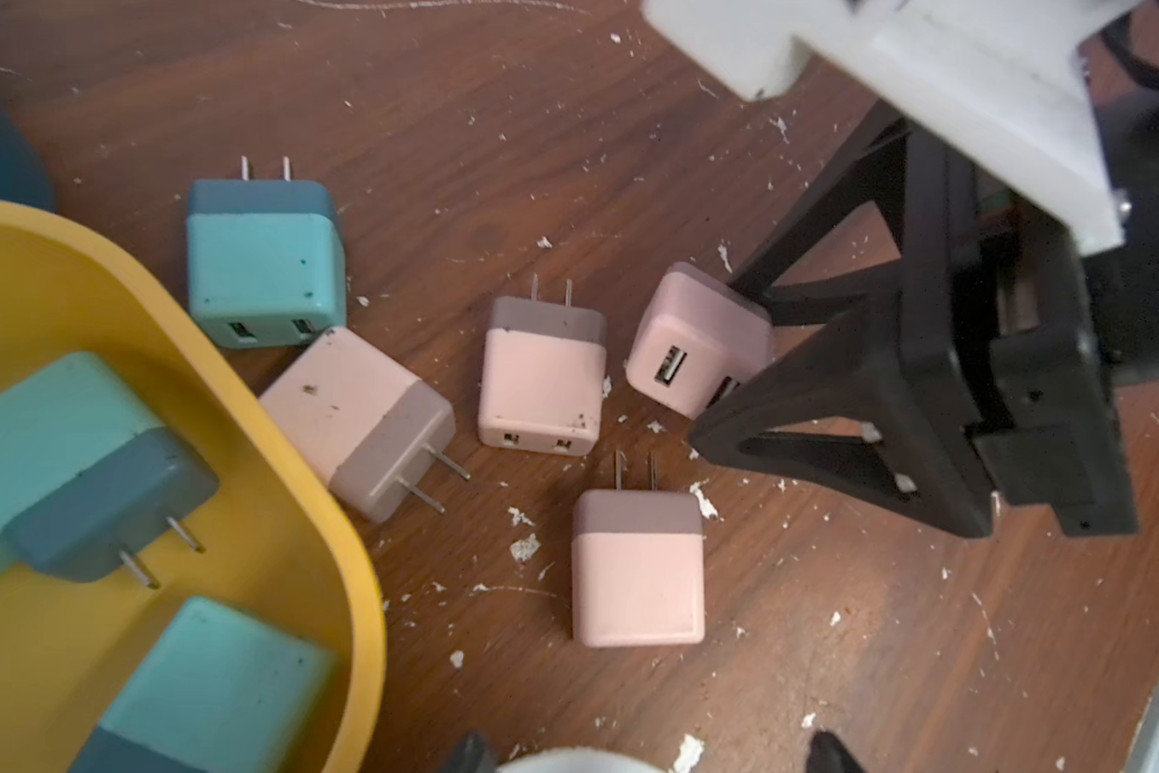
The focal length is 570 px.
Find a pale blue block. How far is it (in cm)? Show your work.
Location: (222, 693)
Edge pixels: (145, 658), (301, 729)
Span in pixels = √((301 − 145)² + (729 − 658)²) = 171 px
Physical span ≈ 3.9 cm
Depth = focal length × physical span / span in pixels = 570 × 3.9 / 171 = 13.0 cm
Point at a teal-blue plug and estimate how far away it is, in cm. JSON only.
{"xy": [261, 227], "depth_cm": 18.1}
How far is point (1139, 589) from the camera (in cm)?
26.3
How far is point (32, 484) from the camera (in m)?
0.143
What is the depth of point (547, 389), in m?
0.189
